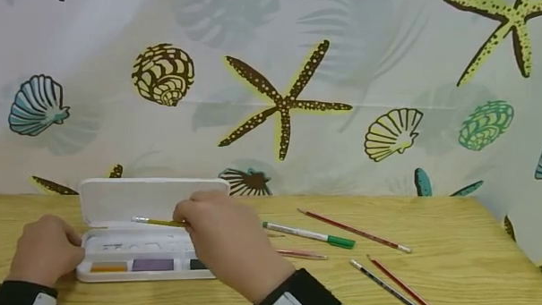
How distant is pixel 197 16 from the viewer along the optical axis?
21.54 inches

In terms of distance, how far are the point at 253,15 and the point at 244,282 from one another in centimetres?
35.1

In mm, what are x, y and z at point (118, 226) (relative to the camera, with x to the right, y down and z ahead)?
(-218, 119, 627)

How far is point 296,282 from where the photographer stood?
1.338ft

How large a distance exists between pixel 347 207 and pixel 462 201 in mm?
218

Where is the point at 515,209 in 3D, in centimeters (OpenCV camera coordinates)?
(38.0, 10.0, 73.3)

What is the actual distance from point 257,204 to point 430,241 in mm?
276

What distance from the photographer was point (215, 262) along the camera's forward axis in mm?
421

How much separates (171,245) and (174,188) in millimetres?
95

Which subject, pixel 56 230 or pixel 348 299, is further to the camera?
pixel 348 299

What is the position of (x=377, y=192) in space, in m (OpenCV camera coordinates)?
(0.183, 0.077, 0.795)

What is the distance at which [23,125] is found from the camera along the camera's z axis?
571 mm

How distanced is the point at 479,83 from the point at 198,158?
1.414 ft

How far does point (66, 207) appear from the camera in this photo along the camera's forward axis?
0.686m

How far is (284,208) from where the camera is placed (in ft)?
2.392

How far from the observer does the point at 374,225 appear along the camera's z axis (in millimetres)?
725

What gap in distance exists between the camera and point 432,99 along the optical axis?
692 mm

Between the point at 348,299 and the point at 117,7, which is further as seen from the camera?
the point at 348,299

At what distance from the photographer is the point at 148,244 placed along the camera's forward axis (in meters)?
0.617

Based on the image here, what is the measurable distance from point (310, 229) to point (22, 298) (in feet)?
1.354
